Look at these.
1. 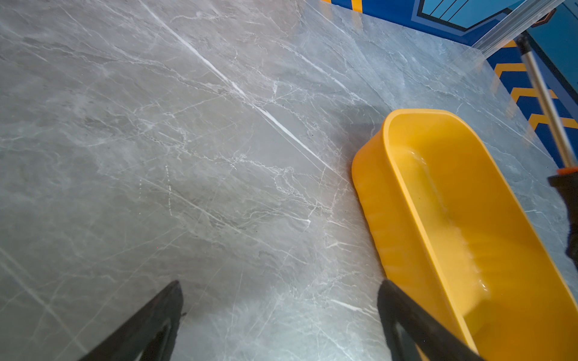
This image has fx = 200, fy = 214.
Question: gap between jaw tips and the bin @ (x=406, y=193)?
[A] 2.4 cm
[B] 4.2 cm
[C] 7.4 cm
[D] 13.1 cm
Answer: D

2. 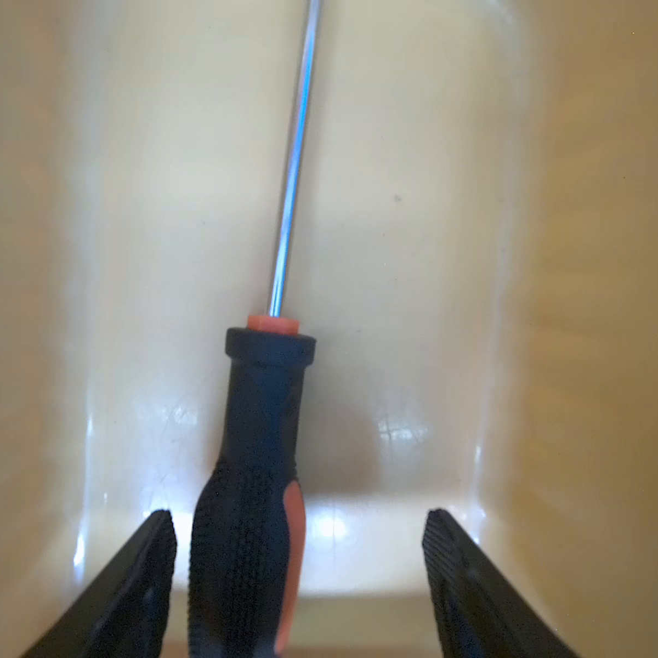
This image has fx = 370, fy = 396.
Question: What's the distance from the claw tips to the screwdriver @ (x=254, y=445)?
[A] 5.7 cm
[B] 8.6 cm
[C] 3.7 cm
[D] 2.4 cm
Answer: D

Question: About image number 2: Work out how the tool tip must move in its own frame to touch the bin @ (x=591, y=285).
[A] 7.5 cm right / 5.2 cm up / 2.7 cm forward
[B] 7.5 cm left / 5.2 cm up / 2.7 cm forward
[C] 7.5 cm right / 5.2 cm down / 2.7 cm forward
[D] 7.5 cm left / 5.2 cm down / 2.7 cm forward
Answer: A

